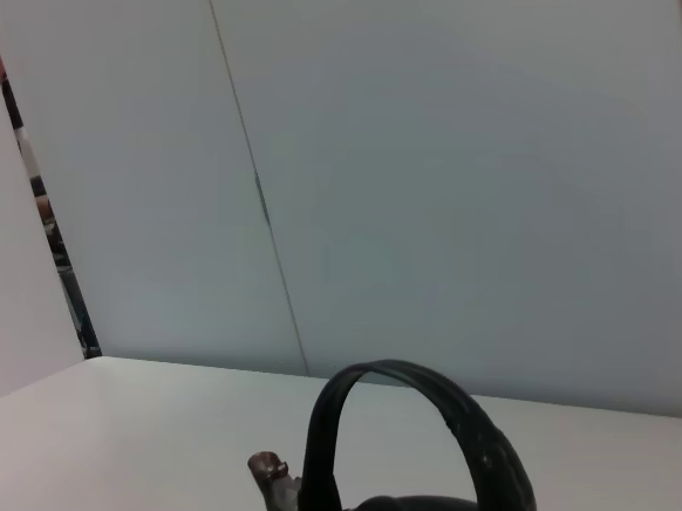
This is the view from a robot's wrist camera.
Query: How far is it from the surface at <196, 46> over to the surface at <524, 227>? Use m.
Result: 0.360 metres.
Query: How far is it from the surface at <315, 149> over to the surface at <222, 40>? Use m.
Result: 0.137 metres.
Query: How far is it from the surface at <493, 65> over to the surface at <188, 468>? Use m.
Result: 0.383 metres.
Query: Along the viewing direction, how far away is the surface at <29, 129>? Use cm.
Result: 90.7 centimetres.
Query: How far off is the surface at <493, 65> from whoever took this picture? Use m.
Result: 0.496 metres.
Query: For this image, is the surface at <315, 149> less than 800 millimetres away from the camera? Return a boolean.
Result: True
